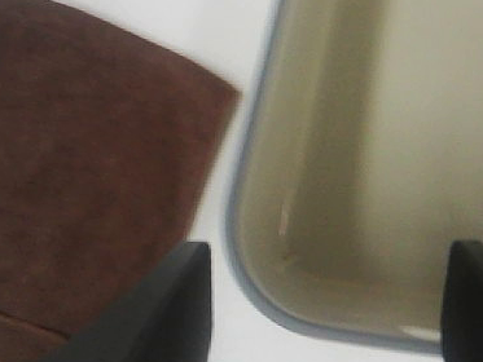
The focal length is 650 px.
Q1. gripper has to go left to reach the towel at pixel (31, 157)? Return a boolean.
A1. true

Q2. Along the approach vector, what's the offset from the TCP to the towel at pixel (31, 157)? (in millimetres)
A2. 283 millimeters

